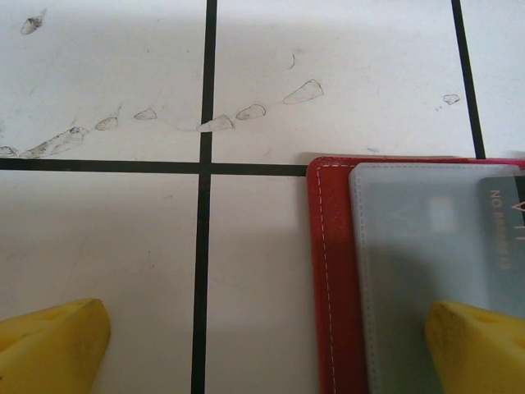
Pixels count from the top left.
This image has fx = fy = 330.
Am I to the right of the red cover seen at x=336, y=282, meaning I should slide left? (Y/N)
N
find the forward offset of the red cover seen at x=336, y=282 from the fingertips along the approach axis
approximately 0.9 centimetres
